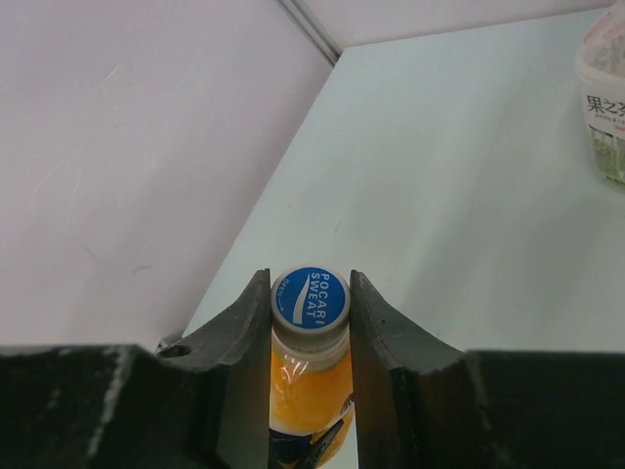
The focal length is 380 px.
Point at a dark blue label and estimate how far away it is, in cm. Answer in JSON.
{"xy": [311, 293], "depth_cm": 13.7}
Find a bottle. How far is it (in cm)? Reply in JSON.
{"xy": [311, 396], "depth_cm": 14.8}
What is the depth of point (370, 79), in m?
0.72
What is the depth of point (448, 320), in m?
0.44
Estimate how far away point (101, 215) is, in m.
0.67
